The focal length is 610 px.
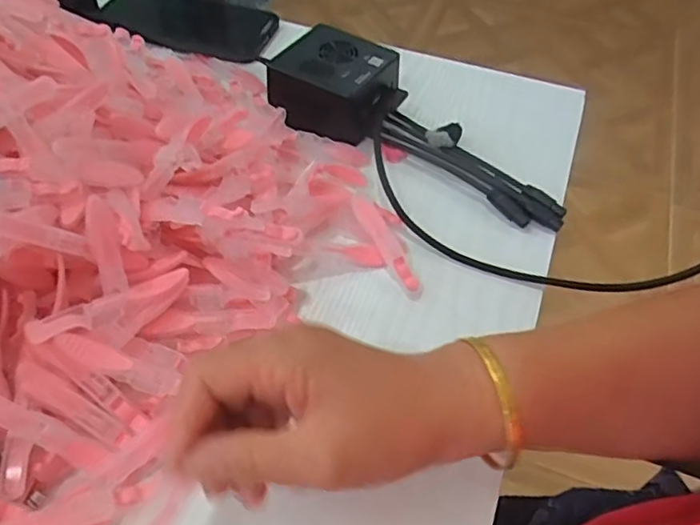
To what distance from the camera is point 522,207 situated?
41.4 cm

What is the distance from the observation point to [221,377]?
0.768 ft

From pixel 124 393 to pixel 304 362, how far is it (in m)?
0.118

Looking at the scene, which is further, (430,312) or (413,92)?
(413,92)

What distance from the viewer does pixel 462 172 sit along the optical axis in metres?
0.432

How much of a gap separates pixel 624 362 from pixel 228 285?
20.9cm

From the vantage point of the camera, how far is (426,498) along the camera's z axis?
0.286m

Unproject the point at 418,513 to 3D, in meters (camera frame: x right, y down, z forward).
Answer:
(0.032, 0.117, 0.284)

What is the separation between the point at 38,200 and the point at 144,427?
0.127 metres

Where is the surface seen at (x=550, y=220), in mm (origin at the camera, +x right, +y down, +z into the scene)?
(135, -28, 410)

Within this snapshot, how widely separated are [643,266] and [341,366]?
1.530 metres

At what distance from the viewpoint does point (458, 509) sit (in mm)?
284

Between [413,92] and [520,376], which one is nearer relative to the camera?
[520,376]

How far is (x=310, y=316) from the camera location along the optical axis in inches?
14.14

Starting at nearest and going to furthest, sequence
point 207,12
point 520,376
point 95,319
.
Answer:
point 520,376, point 95,319, point 207,12

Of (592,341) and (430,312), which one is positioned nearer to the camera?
(592,341)

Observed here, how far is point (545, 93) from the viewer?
1.745 ft

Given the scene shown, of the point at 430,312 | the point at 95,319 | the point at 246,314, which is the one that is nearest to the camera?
the point at 95,319

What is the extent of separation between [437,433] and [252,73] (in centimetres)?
36.1

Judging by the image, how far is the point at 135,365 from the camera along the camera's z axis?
29.8 centimetres

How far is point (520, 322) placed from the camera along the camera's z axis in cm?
36.1

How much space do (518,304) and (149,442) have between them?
0.222 m

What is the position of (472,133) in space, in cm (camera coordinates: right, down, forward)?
(11.8, -12.5, 58.5)
